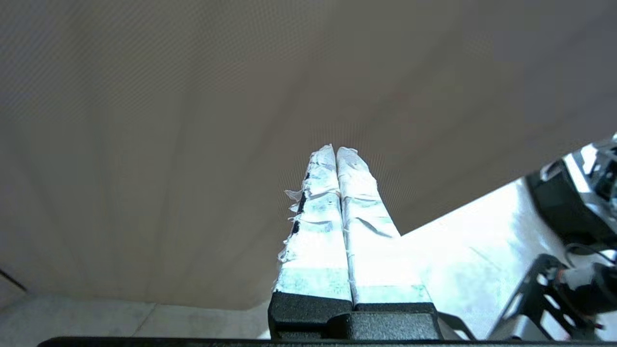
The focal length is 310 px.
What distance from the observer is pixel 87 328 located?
24.60 inches

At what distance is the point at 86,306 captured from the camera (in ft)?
2.111

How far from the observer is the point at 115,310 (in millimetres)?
662

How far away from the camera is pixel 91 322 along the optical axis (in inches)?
24.88

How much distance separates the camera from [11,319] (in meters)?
0.578

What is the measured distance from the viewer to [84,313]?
2.076 feet
